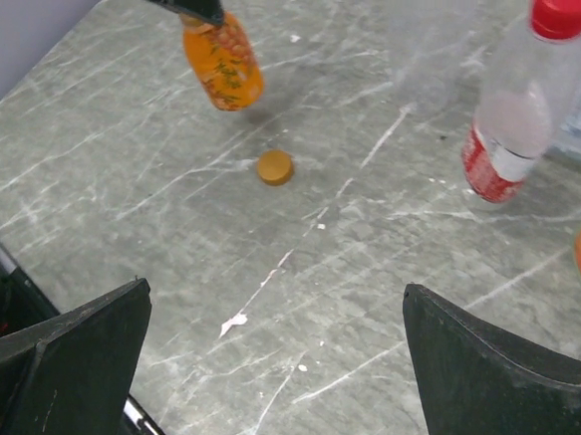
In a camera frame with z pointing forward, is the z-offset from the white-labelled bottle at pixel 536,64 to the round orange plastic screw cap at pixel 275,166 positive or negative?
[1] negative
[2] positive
2
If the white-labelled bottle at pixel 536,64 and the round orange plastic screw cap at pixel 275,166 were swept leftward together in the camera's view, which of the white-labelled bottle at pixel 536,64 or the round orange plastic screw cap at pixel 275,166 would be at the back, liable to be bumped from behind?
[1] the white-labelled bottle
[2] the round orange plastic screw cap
1
